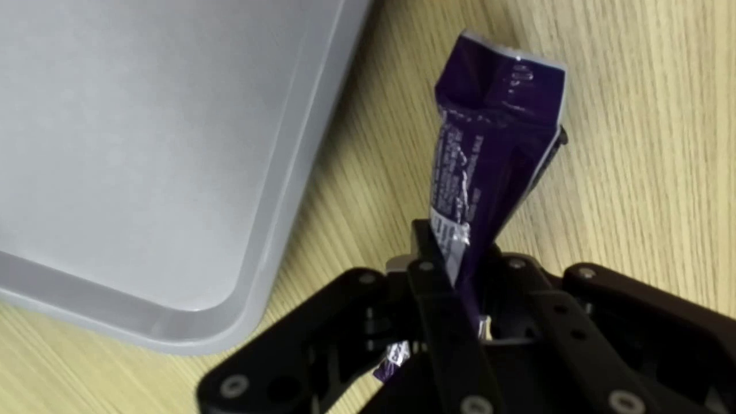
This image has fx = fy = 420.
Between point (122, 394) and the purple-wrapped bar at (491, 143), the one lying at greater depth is point (122, 394).
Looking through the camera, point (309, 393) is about 88 mm away.
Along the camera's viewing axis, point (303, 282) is 228 mm out.
